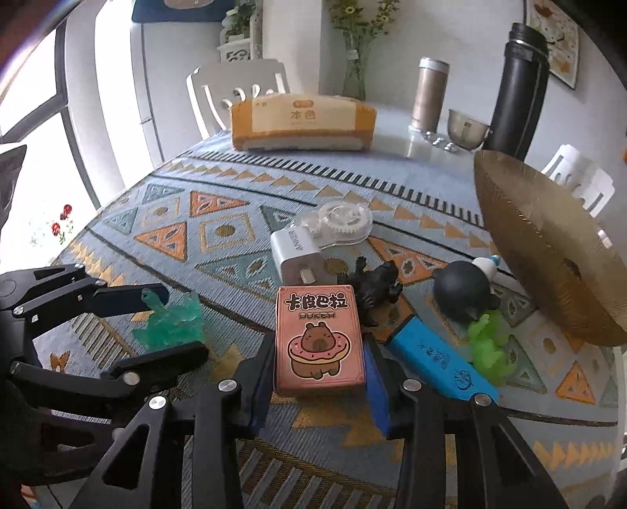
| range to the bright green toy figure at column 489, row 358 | 4.1 in |
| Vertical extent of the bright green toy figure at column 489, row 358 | 1.0 in |
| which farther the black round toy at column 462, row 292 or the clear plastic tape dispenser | The clear plastic tape dispenser |
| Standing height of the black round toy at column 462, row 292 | 1.3 in |
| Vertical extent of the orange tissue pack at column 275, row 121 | 2.9 in |
